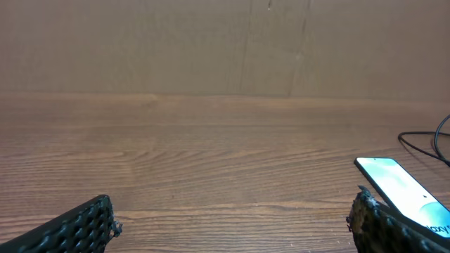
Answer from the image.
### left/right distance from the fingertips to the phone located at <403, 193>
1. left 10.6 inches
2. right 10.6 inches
2. right 10.6 inches

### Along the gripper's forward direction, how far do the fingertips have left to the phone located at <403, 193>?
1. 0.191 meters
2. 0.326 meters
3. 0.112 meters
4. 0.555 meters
1. 0.191 meters

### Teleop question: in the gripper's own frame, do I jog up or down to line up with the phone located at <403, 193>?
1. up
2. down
2. down

